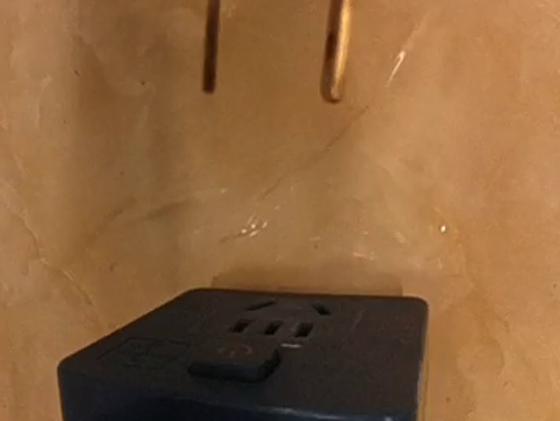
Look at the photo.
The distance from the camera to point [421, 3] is 131 mm.
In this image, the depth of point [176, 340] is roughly 94 mm.
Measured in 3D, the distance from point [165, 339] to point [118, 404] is 19 mm.
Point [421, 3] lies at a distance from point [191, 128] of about 70 mm.
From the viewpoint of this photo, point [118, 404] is 77 mm away.
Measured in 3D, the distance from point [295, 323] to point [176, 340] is 25 mm.
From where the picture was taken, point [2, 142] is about 167 mm away.
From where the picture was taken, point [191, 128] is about 148 mm away.
